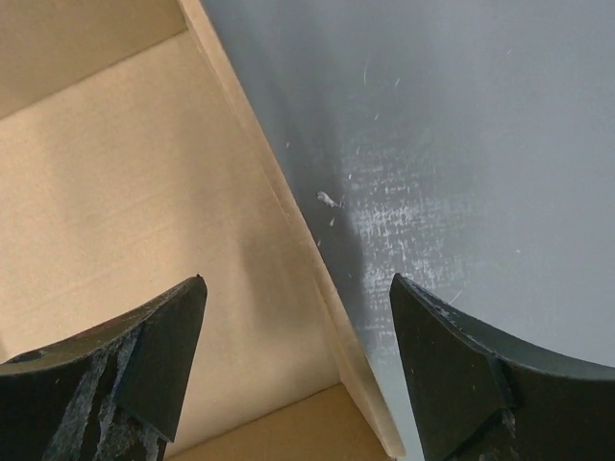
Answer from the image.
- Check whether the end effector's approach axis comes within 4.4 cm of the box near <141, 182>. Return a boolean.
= False
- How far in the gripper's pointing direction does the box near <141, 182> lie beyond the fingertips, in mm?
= 47
